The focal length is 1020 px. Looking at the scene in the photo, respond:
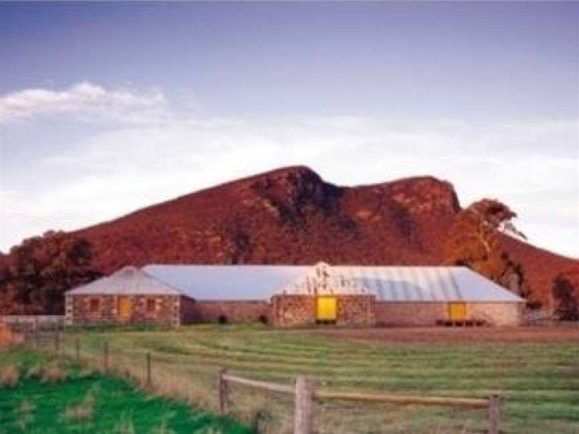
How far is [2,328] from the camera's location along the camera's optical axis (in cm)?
4462

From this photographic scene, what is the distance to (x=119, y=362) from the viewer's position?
1136 inches

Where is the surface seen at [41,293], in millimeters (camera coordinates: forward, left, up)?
(75750, 18417, -5707)

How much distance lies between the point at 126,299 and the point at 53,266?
11.8m

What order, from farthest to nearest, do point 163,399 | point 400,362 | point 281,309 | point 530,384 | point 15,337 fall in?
point 281,309 → point 15,337 → point 400,362 → point 530,384 → point 163,399

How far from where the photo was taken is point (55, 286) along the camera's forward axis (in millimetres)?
76625

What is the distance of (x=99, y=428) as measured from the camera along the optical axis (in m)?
17.6

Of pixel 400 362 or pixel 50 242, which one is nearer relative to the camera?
pixel 400 362

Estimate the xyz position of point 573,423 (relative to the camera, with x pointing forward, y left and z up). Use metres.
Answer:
(19.42, -5.41, -3.94)

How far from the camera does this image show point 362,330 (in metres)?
58.8

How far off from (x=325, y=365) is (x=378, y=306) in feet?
122

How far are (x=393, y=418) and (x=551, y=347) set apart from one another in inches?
886

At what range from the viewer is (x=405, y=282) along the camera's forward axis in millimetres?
73688

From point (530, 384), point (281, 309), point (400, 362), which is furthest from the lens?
point (281, 309)

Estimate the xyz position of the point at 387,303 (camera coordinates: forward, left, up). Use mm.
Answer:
(70125, -6714, -5975)

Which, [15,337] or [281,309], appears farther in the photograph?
[281,309]

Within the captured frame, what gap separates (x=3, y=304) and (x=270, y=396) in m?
57.6

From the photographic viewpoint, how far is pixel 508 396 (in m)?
23.9

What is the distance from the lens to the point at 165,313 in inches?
2625

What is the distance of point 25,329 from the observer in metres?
50.5

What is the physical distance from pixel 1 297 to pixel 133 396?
5858 cm

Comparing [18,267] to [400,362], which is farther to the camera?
[18,267]

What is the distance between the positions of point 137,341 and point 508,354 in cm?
1781
